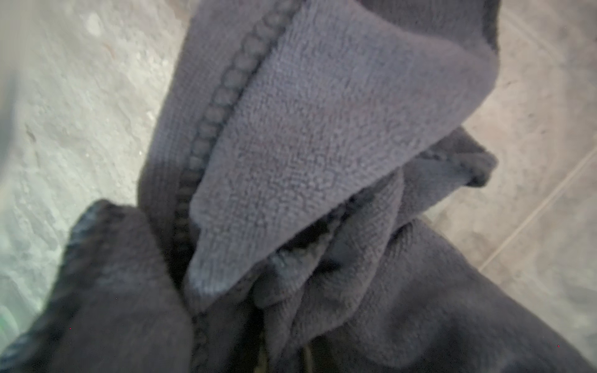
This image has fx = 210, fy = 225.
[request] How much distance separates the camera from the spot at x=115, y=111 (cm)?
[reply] Approximately 11.7 cm.
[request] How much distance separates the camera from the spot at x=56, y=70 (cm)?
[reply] Approximately 12.0 cm.
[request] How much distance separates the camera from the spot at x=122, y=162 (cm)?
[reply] Approximately 12.2 cm.
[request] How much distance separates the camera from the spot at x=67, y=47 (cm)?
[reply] Approximately 11.6 cm.
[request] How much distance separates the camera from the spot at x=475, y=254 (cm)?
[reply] Approximately 9.2 cm.
